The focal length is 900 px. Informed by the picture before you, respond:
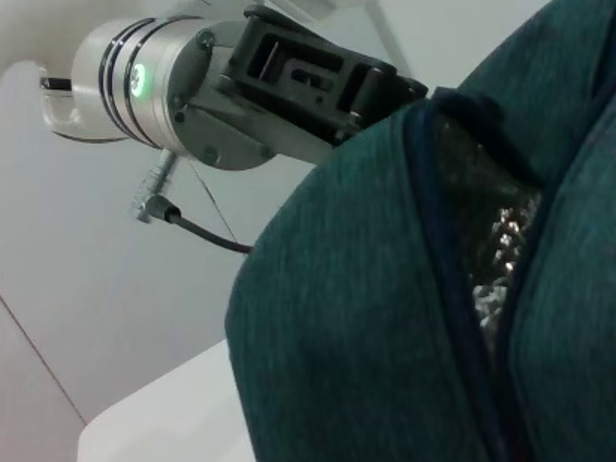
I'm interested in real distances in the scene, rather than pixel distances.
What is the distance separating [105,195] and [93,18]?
985 mm

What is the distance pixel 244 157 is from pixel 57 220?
110.3 cm

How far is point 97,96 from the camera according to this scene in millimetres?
405

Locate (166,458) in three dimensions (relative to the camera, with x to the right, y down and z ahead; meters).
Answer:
(-0.082, 0.132, 0.537)

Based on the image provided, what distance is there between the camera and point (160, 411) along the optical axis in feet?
1.975

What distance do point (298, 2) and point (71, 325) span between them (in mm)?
1143

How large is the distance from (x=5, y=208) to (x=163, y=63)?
1.120 m

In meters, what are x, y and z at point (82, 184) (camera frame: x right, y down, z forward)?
(-0.345, -0.072, 1.402)

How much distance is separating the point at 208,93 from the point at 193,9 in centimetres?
6.5

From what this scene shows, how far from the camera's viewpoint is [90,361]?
1.489 m

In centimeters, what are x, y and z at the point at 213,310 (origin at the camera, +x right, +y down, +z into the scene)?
(-15.6, 13.1, 150.3)

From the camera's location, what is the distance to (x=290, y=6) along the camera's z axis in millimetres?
417

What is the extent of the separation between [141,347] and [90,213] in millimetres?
242

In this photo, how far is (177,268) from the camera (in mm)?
1469

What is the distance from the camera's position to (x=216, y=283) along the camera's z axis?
58.63 inches

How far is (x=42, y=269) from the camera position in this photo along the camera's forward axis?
142.9 centimetres

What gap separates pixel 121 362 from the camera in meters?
1.501

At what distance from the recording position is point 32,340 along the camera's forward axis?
146.0 cm
